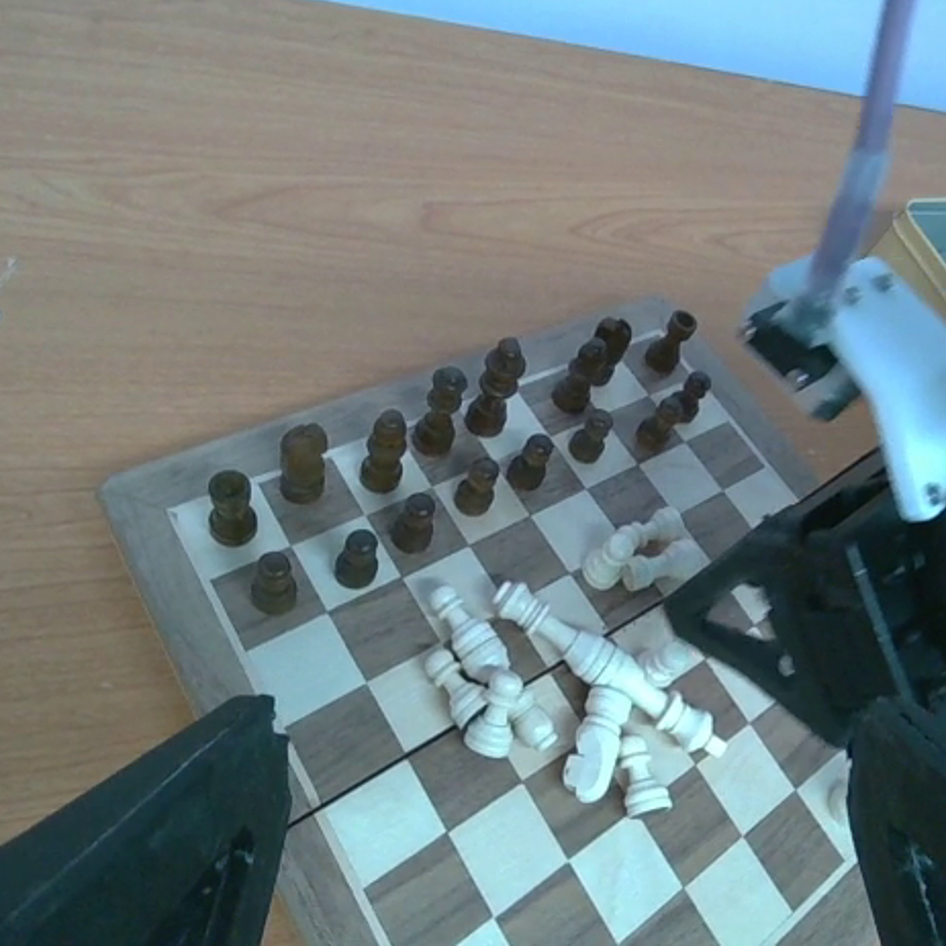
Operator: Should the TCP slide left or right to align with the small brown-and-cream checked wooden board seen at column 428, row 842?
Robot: Left
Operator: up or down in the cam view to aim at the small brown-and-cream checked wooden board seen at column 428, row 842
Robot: Down
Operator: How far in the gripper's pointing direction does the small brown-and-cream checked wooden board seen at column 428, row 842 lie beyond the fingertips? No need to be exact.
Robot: Approx. 11 centimetres
